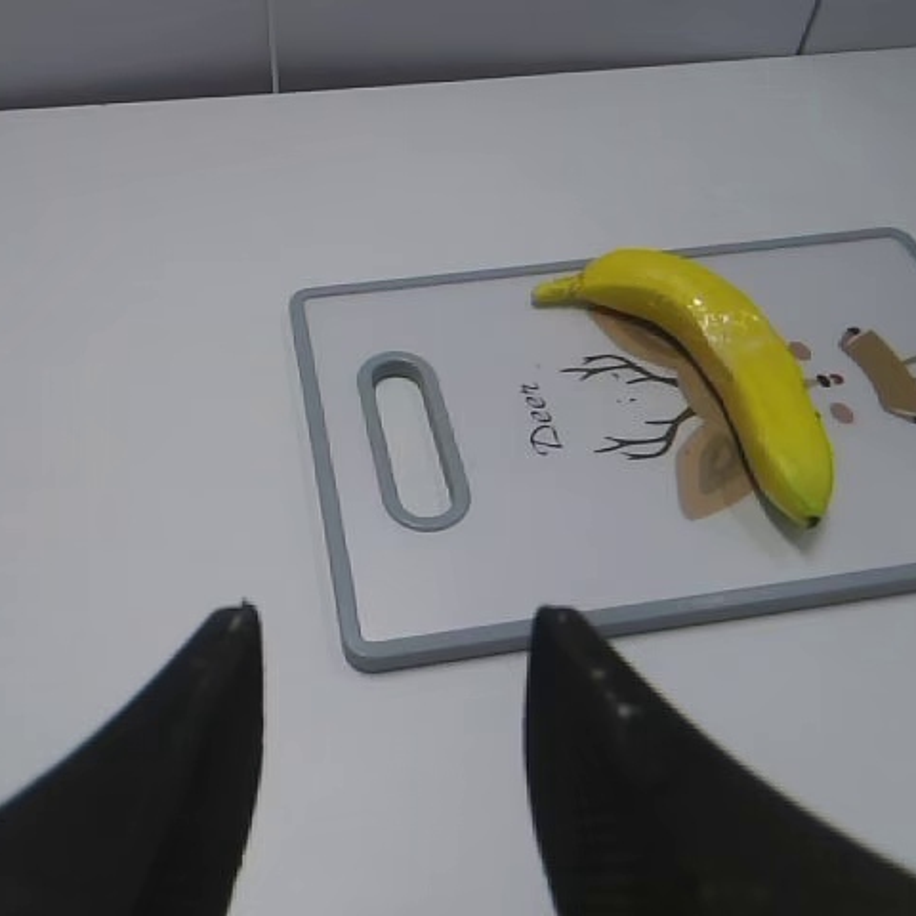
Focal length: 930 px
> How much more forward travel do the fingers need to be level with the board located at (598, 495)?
The board located at (598, 495): 0.283 metres.
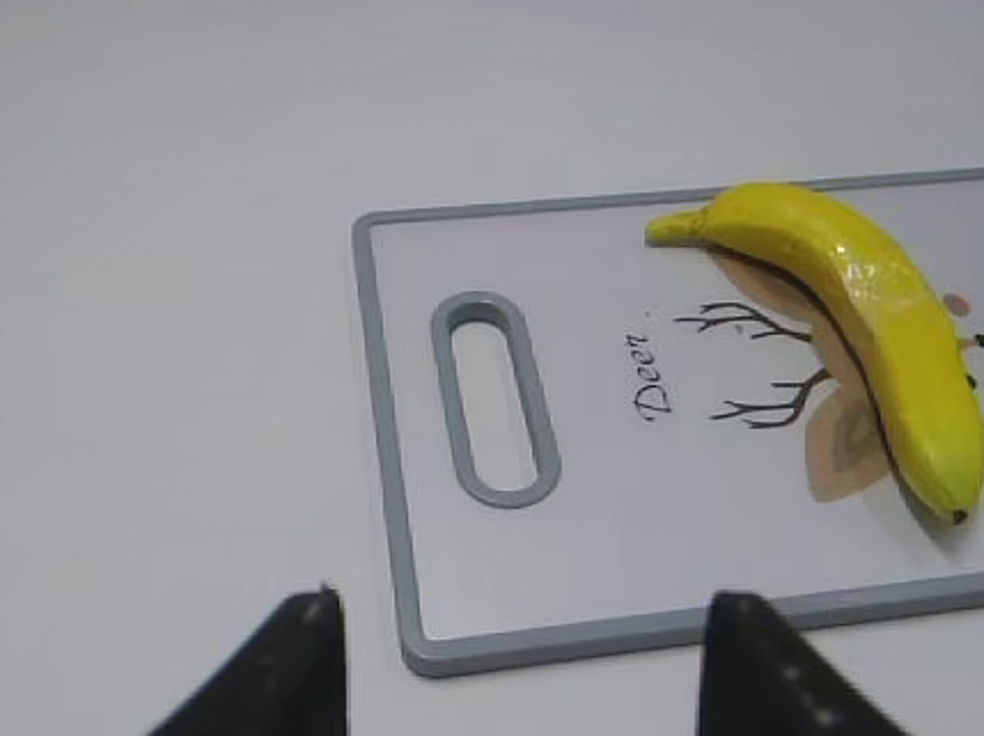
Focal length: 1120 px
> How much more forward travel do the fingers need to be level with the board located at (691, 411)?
The board located at (691, 411): 0.309 metres.
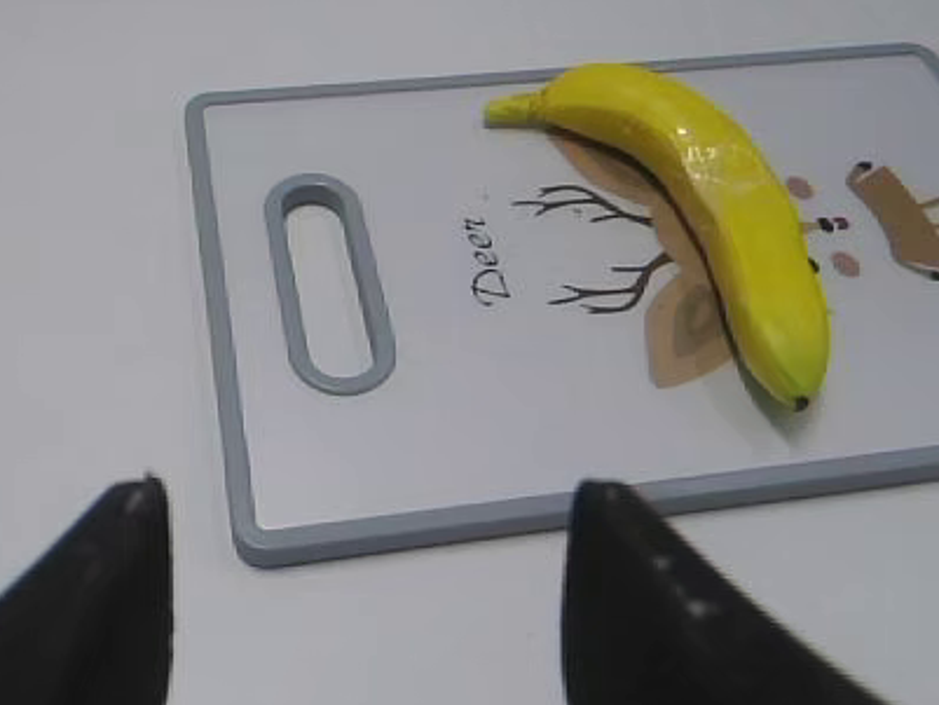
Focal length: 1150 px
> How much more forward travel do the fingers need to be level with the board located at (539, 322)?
The board located at (539, 322): 0.299 metres.
